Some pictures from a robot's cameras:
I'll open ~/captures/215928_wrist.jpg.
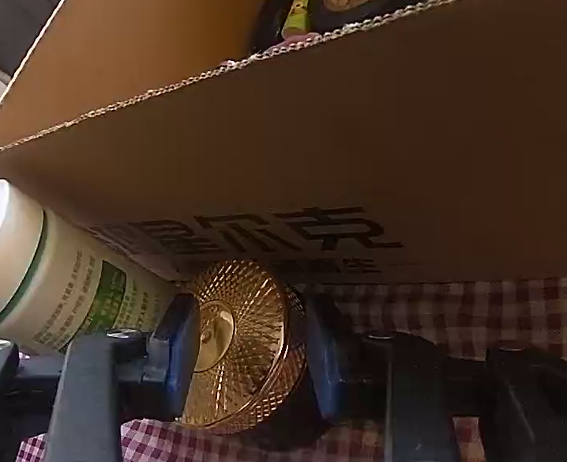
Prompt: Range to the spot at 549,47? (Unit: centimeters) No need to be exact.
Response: Estimated at 8 cm.

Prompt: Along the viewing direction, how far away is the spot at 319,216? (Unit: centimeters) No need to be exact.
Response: The depth is 15 cm.

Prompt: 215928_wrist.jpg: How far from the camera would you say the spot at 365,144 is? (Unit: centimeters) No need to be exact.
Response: That's 12 cm.

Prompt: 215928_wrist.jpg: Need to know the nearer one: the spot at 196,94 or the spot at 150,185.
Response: Looks like the spot at 196,94.

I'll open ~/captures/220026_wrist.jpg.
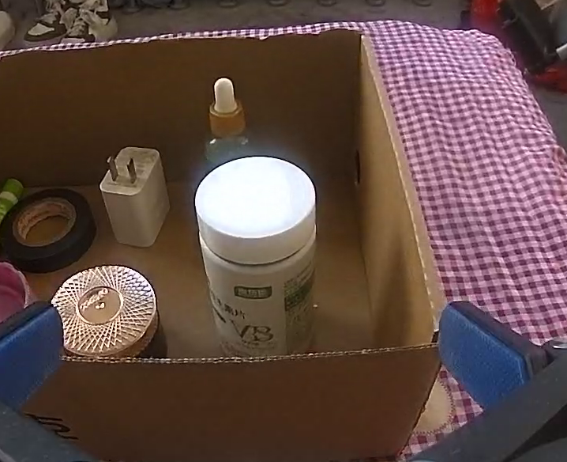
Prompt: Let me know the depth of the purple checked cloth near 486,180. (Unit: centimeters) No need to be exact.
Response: The camera is 39 cm from the purple checked cloth near 486,180.

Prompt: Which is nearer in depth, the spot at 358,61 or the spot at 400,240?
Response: The spot at 400,240 is in front.

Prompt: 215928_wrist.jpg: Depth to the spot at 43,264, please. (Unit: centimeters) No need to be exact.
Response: 17 cm or so.

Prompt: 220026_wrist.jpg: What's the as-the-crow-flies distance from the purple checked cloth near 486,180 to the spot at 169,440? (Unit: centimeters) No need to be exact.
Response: Best guess: 27 cm.

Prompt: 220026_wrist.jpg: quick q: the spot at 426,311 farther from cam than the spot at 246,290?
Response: No.

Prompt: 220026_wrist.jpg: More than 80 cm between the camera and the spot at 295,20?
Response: Yes.

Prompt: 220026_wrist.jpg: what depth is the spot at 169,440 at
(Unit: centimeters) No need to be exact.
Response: The spot at 169,440 sits about 23 cm away.

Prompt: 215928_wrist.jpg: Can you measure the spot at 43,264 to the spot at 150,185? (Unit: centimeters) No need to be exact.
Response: Straight line: 4 cm.

